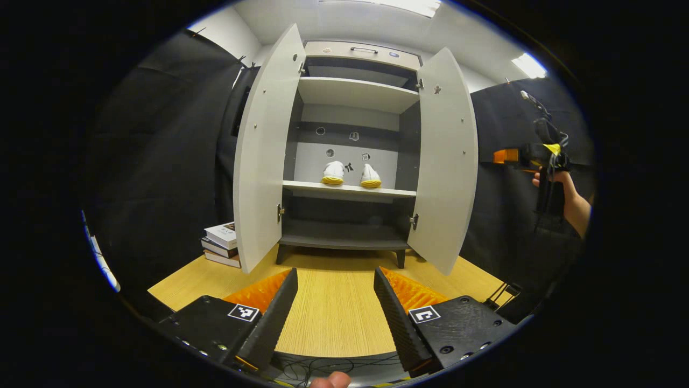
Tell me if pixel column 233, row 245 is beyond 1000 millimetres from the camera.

Nope

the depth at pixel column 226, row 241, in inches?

18.3

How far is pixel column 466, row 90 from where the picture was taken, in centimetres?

24.6

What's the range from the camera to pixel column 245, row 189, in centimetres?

28.9

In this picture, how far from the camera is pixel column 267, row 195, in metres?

0.412

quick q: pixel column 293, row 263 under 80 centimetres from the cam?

Yep

